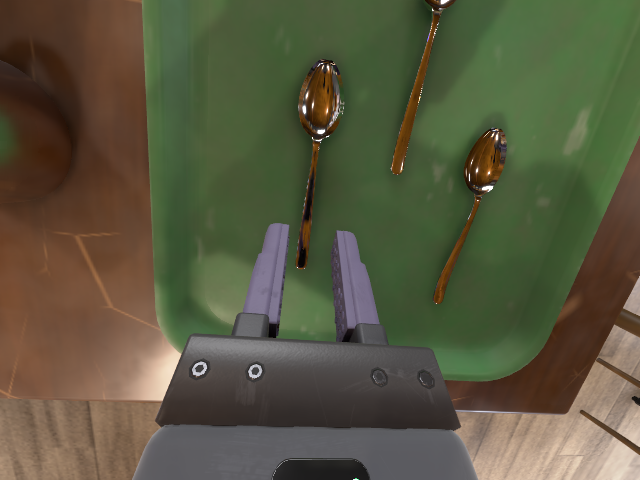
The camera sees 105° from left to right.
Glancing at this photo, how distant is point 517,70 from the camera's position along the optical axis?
0.549ft

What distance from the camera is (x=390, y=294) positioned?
20.7 centimetres

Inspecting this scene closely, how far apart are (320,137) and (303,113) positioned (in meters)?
0.019

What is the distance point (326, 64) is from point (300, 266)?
0.444 ft

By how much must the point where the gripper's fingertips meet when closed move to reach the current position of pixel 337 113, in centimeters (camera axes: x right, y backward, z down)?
(1.6, -2.8, -8.2)

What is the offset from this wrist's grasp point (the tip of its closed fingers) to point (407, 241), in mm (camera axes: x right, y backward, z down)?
(75, -65, 2)

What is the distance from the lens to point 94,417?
43.59 inches

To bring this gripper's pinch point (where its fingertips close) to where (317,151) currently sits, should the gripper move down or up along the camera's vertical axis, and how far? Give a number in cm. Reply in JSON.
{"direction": "up", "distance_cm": 5.6}

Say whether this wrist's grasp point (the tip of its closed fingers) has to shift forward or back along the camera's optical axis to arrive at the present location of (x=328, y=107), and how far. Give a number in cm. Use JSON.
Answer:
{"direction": "forward", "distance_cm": 3.1}

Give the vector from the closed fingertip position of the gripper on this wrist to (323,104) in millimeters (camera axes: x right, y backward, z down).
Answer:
(7, -30, -88)

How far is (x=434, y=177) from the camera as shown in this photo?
0.600 feet

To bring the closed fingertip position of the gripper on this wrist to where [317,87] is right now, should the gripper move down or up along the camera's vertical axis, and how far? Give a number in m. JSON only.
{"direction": "up", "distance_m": 0.097}

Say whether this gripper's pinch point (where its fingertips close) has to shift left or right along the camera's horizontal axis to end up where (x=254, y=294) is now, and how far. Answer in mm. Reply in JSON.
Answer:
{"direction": "left", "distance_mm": 19}

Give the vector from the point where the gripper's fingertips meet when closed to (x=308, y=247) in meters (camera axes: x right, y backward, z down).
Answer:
(-0.004, -0.057, 0.006)

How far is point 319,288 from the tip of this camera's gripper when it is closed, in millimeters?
81

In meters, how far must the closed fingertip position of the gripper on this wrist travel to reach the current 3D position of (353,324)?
0.056

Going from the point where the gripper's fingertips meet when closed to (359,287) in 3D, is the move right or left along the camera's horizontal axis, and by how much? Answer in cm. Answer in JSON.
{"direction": "right", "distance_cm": 2.1}

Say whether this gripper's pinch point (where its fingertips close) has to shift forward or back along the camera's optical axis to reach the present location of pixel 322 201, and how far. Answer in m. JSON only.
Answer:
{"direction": "forward", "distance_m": 0.051}

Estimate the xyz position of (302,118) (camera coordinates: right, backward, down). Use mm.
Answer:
(-11, -157, -78)
